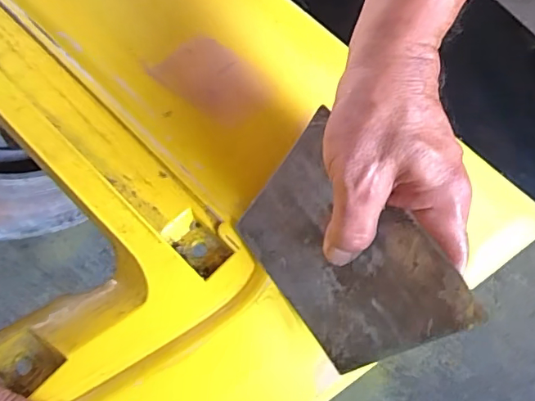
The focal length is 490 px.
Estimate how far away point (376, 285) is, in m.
0.285
